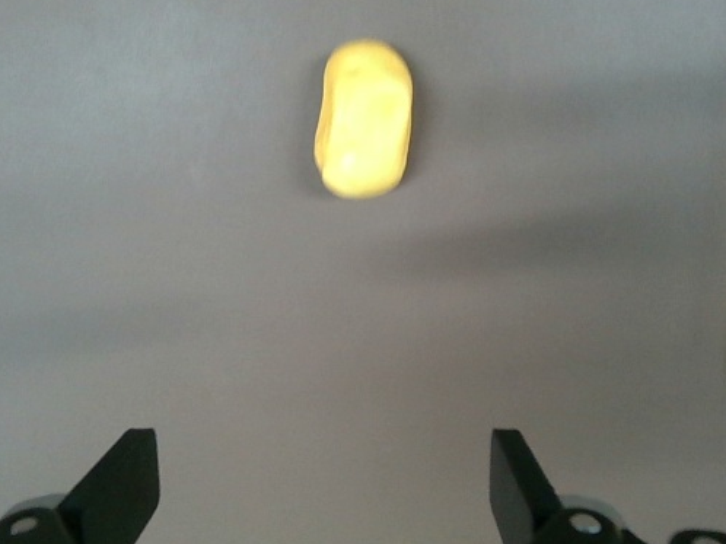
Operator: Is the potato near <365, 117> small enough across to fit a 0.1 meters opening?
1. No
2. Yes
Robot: 2
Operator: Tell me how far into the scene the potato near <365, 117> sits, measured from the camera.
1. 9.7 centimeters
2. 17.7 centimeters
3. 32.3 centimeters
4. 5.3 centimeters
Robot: 3
